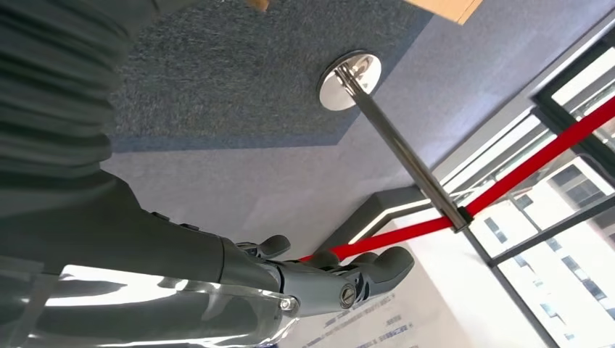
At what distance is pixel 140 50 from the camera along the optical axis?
95.9 centimetres
